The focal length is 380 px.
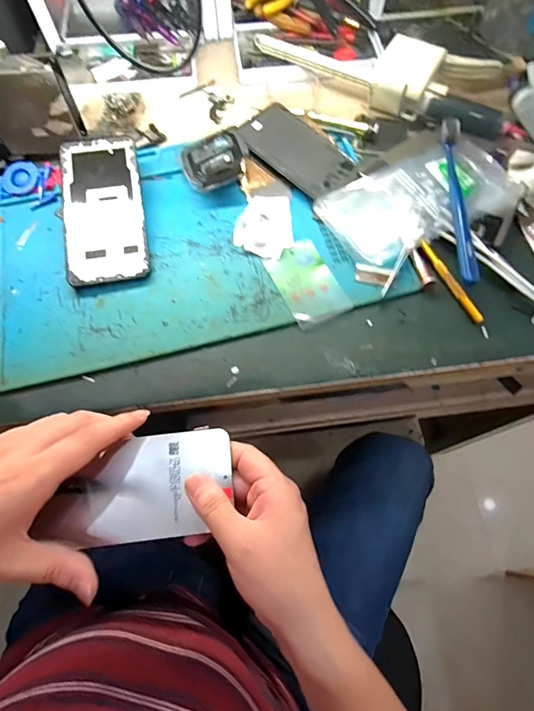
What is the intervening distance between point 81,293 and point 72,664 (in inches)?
12.53

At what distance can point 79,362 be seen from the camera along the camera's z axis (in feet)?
1.063

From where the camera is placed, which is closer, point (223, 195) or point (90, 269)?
point (90, 269)

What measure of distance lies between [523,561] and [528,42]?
1057mm

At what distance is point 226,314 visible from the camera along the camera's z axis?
342 millimetres

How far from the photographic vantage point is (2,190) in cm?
39.1

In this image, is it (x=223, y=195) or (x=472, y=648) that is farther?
(x=472, y=648)

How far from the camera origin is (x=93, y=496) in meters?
0.274

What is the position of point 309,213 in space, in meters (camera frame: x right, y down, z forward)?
(0.043, -0.143, 0.386)

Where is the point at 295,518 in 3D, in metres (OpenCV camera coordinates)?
(0.019, 0.107, 0.251)

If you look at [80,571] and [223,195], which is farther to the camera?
[223,195]

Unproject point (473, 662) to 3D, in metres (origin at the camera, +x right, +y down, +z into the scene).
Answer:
(0.476, 0.707, 0.880)

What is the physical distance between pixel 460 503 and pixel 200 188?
45.49 inches

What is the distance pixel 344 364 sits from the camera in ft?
1.057

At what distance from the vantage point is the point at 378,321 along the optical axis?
0.342m

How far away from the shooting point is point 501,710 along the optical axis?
83.3 cm

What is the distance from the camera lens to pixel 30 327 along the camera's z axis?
0.336 m

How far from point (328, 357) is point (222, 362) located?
3.54 inches

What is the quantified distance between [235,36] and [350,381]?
48.1cm

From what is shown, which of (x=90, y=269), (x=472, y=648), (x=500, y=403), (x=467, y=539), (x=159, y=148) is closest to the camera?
(x=90, y=269)

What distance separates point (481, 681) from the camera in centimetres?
86.4

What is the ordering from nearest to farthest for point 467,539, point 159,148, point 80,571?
point 80,571, point 159,148, point 467,539

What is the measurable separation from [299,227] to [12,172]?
0.300 m
